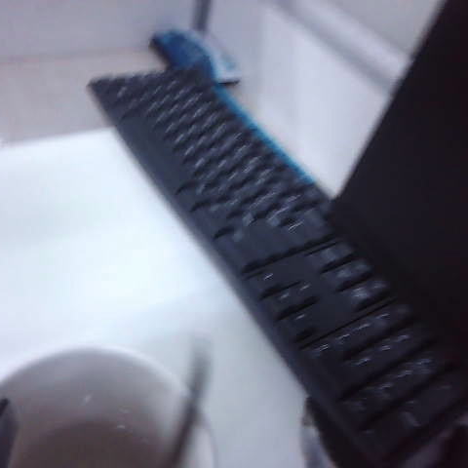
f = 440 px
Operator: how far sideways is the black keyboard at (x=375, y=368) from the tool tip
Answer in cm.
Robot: Right by 11.9 centimetres.
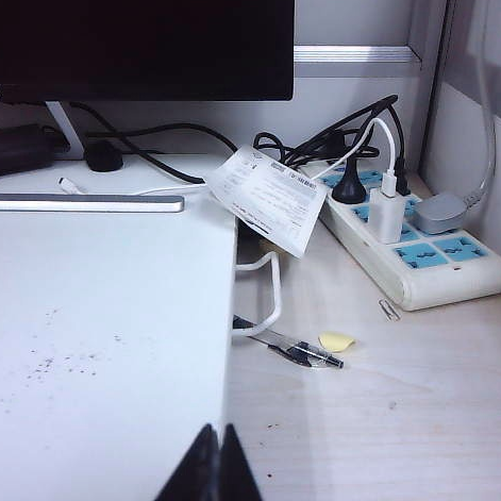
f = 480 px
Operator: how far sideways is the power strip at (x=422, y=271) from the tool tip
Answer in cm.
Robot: Right by 13.1 centimetres.
